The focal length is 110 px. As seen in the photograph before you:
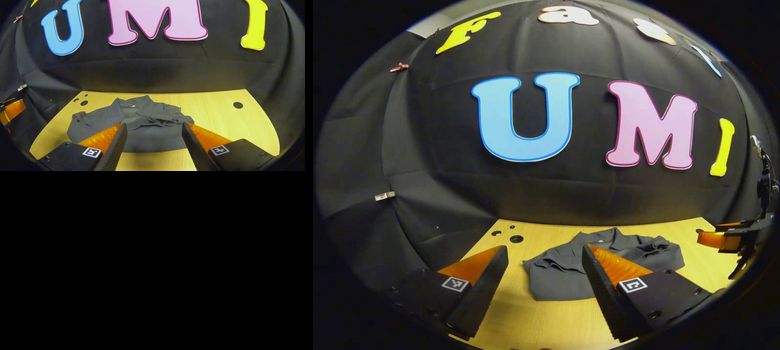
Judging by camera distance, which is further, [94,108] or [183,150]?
[94,108]

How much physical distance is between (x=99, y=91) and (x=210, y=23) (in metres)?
0.721

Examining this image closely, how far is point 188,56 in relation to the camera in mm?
378

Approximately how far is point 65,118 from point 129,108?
0.373m

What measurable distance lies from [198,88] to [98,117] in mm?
499

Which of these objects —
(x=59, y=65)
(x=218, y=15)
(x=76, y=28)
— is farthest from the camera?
(x=59, y=65)

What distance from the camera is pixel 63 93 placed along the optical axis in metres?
0.620

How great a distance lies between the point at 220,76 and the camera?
17.35 inches

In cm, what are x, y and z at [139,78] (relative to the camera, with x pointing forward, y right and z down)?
(49.0, -6.0, -3.6)

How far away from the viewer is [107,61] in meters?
0.420

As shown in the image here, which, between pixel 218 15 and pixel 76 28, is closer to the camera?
pixel 218 15

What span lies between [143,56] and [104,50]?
0.161m

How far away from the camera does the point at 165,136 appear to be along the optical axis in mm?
318

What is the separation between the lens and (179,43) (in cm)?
34.1

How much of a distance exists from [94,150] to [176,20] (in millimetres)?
382

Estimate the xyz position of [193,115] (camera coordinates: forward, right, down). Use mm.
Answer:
(415, 168, 140)

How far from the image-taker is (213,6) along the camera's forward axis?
22.3cm

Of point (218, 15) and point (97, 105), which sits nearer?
point (218, 15)

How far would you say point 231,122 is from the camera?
12.93 inches

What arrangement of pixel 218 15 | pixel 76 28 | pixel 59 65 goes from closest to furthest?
pixel 218 15 < pixel 76 28 < pixel 59 65

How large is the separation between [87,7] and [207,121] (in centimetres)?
66.5

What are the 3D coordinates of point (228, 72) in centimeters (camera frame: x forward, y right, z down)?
(41.7, 35.4, -6.3)

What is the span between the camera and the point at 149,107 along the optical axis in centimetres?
47.9
